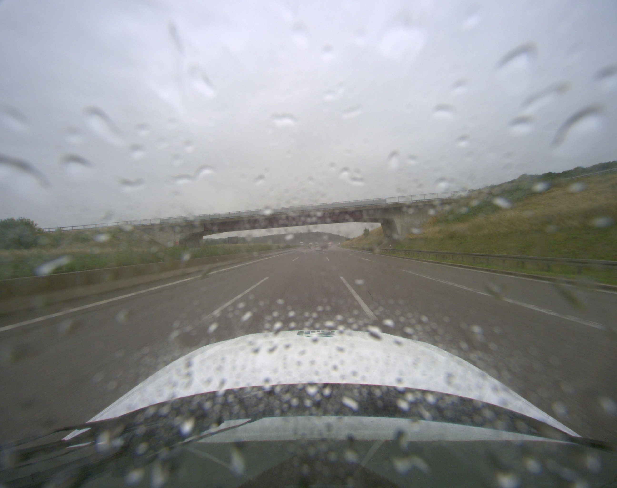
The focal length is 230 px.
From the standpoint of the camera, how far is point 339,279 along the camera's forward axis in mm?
9911

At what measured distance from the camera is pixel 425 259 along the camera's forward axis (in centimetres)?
2108

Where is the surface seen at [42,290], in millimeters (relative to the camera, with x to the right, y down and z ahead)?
(-7250, 1254, 6181)

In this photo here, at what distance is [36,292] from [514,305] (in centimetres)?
1197

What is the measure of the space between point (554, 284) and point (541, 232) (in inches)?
435

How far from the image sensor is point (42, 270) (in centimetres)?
690

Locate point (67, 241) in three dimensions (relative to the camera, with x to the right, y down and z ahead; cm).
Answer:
(-4626, -13, 4349)

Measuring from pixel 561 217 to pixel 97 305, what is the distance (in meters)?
24.7

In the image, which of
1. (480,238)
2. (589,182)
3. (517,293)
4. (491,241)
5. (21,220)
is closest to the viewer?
(517,293)

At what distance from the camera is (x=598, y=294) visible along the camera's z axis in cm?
642

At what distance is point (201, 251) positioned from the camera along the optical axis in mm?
16750

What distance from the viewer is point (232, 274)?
12061 millimetres

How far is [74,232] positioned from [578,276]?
71.0 metres

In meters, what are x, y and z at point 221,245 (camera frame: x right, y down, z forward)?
(-8.22, 0.21, 20.80)

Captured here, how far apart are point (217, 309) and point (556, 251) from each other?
18401 mm

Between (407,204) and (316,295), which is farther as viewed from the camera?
(407,204)

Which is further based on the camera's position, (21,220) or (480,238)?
(21,220)

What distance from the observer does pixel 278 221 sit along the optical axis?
4764cm

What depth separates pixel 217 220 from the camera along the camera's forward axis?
47989mm

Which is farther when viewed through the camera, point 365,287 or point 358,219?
point 358,219

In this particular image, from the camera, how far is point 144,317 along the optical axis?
16.4ft

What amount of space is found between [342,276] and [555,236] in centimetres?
1465

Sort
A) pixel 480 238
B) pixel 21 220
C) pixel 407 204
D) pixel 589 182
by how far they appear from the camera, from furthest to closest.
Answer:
1. pixel 21 220
2. pixel 407 204
3. pixel 589 182
4. pixel 480 238
